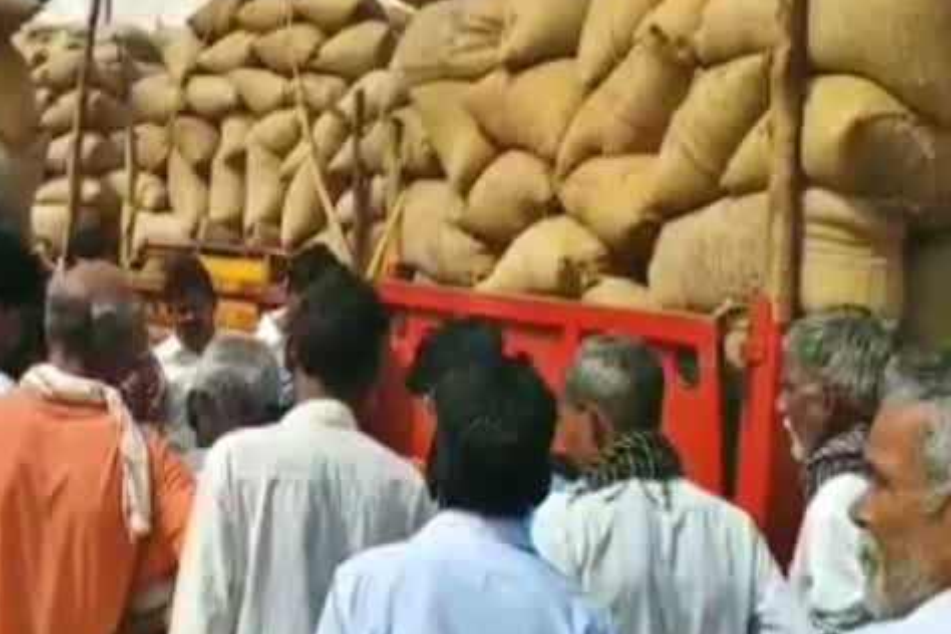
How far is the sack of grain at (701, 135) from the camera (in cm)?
533.2
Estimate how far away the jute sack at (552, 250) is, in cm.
597.7
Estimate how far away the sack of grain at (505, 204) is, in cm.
643.8
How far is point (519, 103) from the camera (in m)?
6.37
